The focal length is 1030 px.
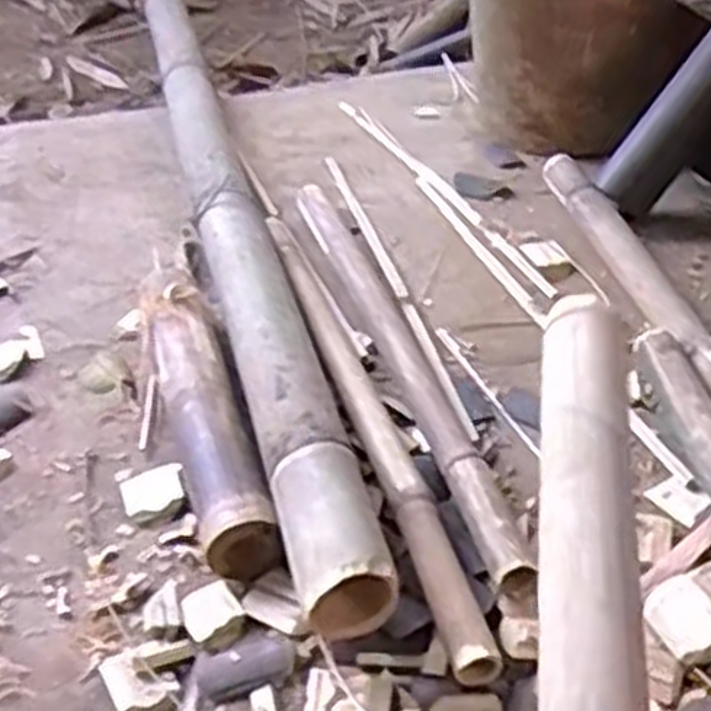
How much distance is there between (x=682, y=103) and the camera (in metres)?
1.121

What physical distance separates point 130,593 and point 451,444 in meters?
0.277

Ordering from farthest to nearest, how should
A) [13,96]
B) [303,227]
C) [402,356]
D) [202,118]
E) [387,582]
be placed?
[13,96] > [202,118] > [303,227] > [402,356] > [387,582]

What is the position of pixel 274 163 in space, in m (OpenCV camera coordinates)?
(-0.105, -0.250, 1.361)

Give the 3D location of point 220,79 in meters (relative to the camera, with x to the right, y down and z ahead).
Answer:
(-0.265, -0.545, 2.067)

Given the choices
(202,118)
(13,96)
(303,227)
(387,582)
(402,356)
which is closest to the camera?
(387,582)

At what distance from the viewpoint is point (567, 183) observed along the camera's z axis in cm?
119.8

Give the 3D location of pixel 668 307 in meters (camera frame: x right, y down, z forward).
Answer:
(0.309, -0.047, 0.998)

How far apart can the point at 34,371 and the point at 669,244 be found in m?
0.677

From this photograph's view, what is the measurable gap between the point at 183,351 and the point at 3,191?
0.553m

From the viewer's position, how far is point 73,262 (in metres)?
1.222

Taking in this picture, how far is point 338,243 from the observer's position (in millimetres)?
1126

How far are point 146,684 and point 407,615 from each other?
0.188 meters

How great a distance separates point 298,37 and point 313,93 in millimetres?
699

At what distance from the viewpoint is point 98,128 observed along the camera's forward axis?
1520 millimetres

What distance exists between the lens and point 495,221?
3.912 ft

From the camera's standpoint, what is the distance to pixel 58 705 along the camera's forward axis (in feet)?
2.404

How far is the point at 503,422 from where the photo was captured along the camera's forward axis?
0.931 metres

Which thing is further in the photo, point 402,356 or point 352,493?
point 402,356

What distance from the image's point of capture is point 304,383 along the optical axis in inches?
33.68

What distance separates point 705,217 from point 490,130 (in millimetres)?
330

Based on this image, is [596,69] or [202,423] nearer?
[202,423]

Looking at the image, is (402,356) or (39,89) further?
(39,89)
